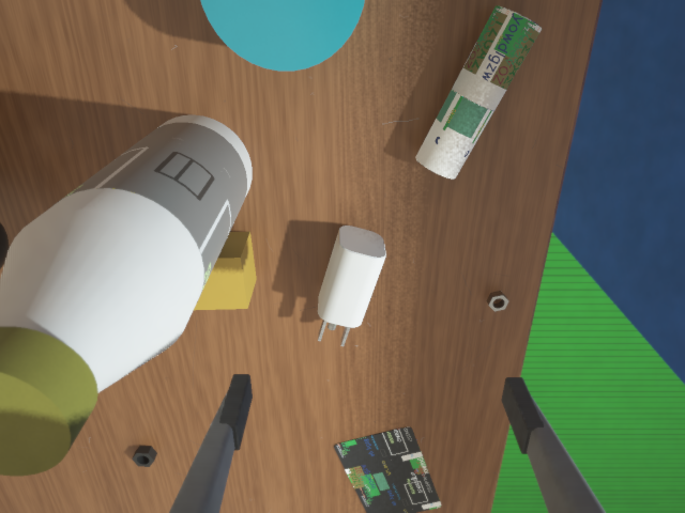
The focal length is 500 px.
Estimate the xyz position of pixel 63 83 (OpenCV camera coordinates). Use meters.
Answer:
(-0.126, -0.078, 0.226)

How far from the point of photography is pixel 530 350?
1.434m

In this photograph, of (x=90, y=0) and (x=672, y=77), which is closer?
(x=90, y=0)

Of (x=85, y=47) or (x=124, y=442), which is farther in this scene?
(x=124, y=442)

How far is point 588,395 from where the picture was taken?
1.517 m

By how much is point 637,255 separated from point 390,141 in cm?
65.9

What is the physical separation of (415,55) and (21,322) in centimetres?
18.3

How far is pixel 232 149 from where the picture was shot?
0.223 metres

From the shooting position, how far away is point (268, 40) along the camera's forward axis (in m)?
0.179

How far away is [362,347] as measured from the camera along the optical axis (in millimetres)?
297

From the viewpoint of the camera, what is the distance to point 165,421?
32.5 centimetres

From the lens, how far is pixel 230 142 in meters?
0.225

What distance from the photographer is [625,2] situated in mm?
778

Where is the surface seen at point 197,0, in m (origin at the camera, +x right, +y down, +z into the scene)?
(-0.061, -0.108, 0.211)

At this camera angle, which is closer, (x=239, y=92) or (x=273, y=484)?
(x=239, y=92)

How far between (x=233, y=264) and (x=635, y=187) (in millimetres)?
720

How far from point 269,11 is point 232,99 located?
0.062 m
